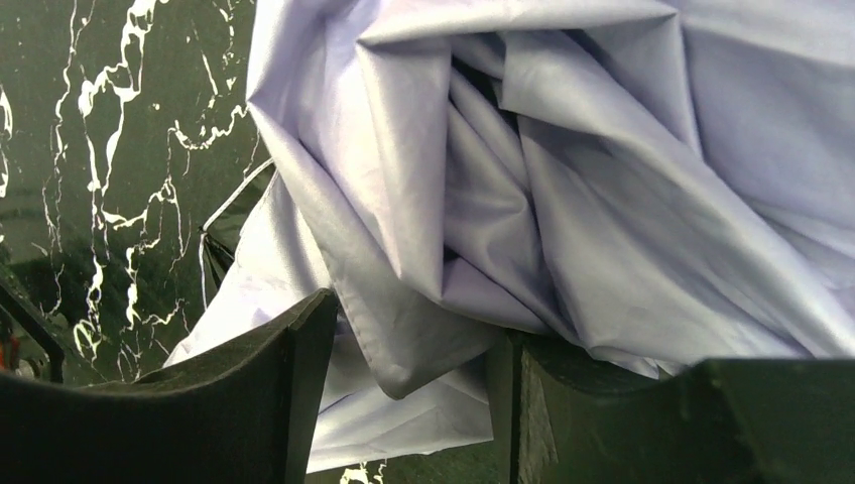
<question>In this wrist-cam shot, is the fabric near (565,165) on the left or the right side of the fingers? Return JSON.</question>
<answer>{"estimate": "right"}</answer>
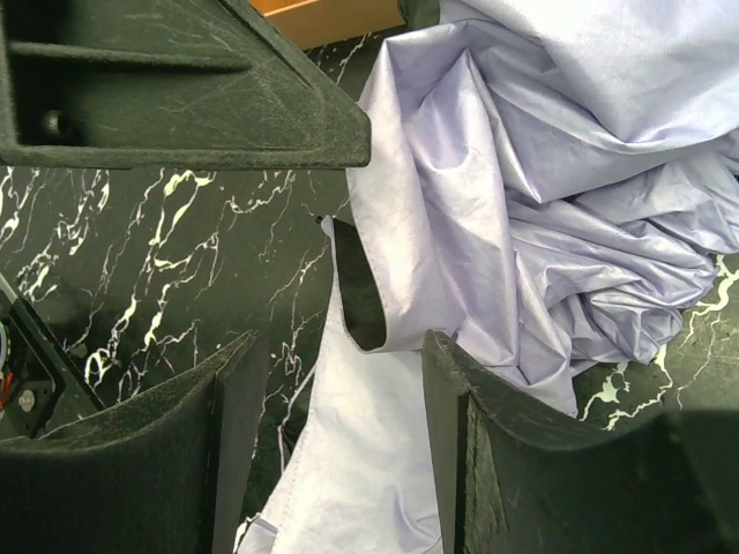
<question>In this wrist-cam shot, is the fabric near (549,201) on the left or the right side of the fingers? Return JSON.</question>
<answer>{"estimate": "right"}</answer>
